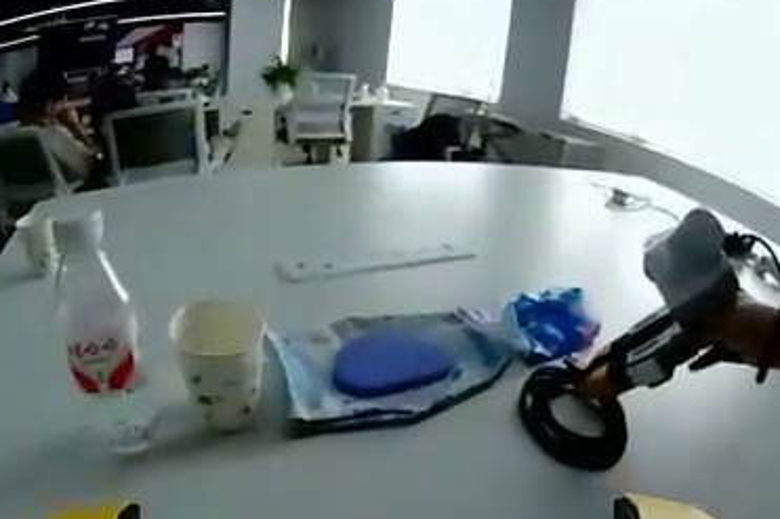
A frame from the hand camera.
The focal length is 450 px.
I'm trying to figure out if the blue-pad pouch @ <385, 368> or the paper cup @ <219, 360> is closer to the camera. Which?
paper cup

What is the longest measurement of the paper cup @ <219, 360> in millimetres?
97

